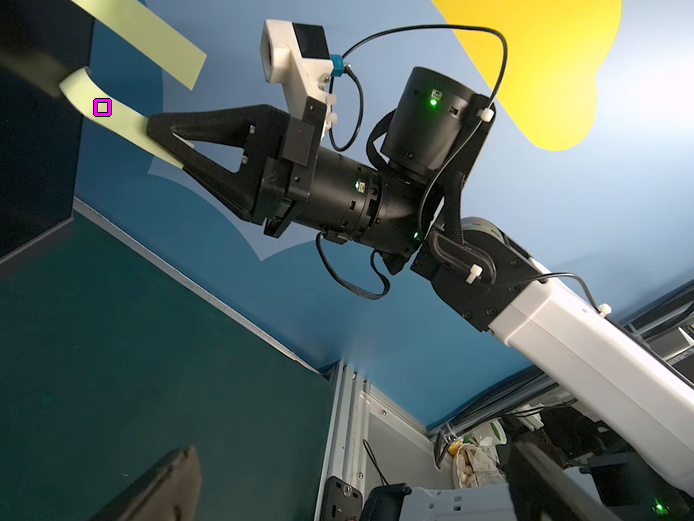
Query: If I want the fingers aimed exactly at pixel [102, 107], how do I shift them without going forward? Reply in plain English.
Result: Jog 14.6 centimeters to the left and 8.3 centimeters up.
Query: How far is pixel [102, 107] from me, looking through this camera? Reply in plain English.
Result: Approximately 18.6 centimeters.
